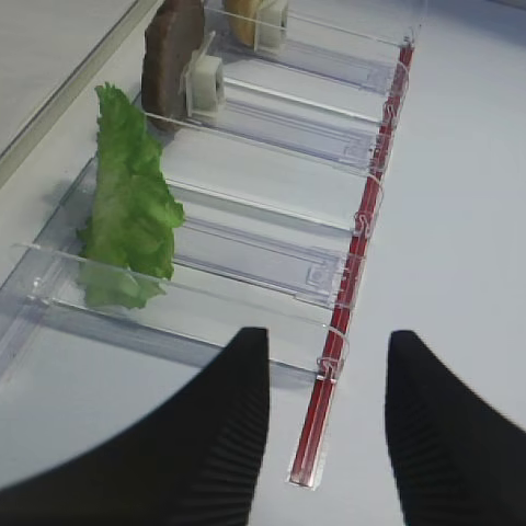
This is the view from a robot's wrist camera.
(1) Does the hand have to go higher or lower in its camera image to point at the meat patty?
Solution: up
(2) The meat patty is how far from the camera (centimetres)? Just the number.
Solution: 32.9
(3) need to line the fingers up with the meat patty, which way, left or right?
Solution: left
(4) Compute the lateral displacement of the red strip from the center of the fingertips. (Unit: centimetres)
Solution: 1.8 right
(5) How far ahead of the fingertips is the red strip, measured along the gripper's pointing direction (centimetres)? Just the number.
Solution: 22.7
